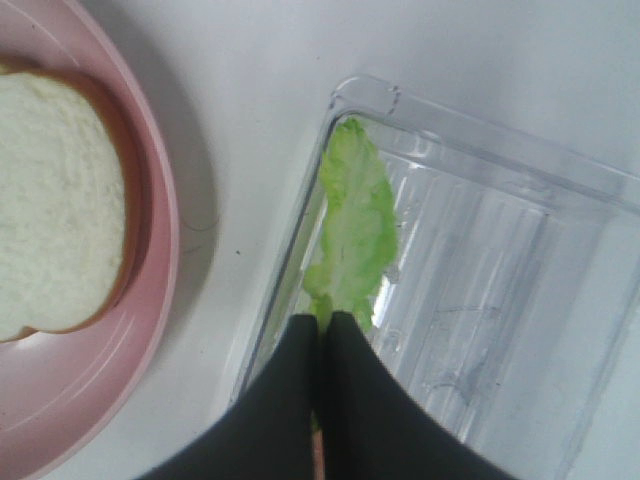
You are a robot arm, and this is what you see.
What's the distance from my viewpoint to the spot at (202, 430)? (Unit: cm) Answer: 22.2 centimeters.
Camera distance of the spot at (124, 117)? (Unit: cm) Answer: 18.4 centimeters.
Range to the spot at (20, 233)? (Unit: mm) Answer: 173 millimeters.
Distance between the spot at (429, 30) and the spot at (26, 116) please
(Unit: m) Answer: 0.154 meters.
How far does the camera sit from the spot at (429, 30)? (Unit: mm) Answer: 208 millimeters.
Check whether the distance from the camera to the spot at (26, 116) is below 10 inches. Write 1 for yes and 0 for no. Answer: 1
